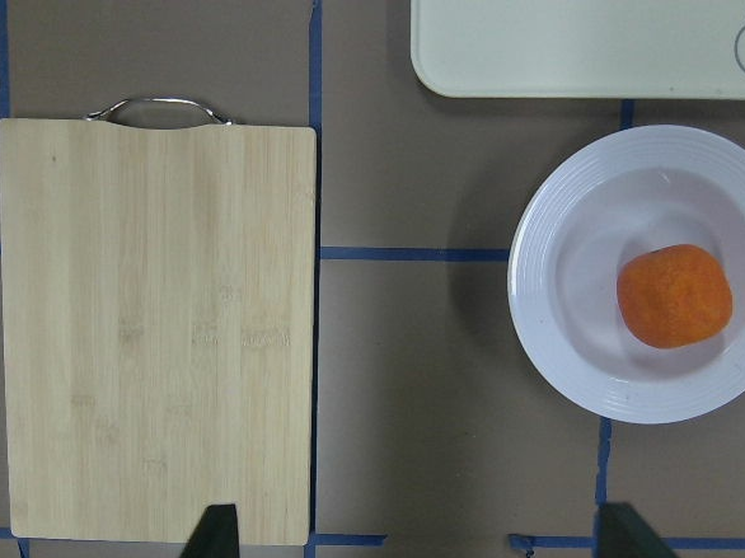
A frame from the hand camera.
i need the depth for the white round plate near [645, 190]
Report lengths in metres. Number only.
0.440
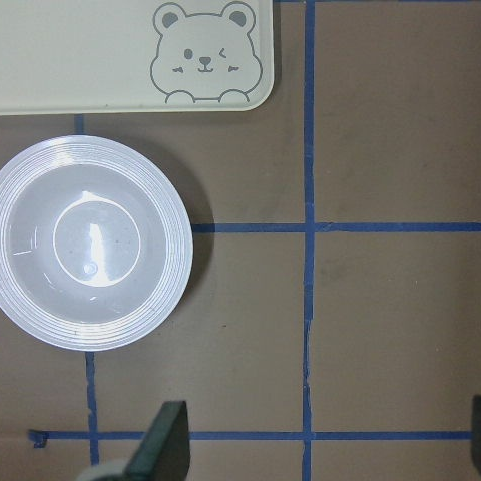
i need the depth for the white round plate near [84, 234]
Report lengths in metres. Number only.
0.495
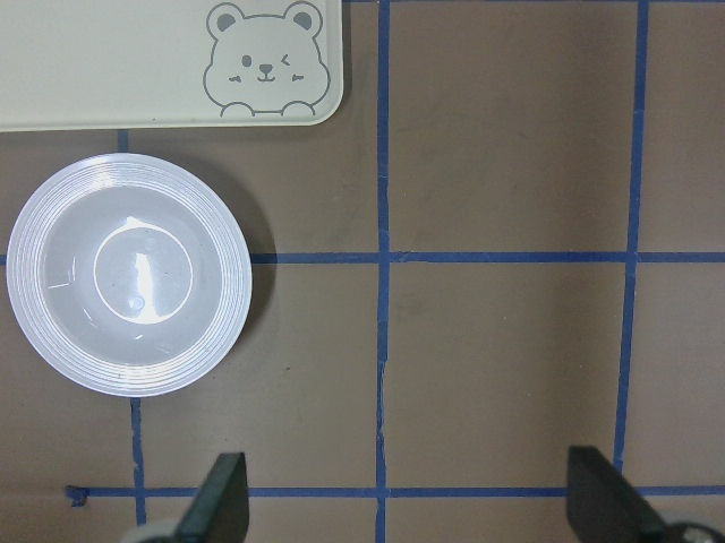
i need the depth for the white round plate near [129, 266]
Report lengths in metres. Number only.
0.495
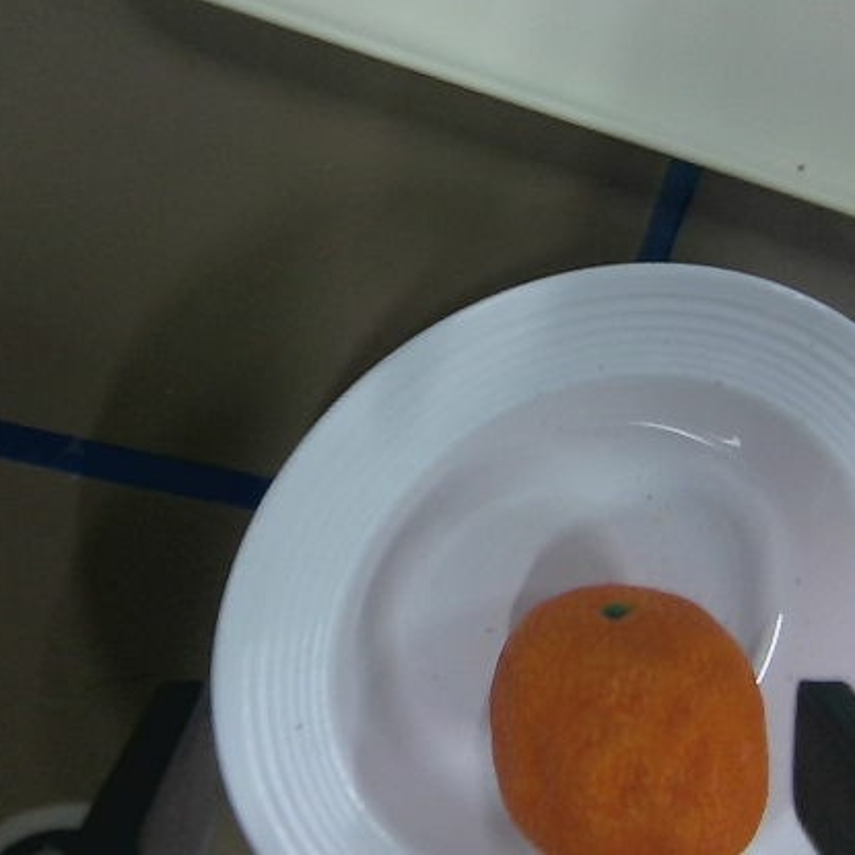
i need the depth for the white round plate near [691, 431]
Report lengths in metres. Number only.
0.291
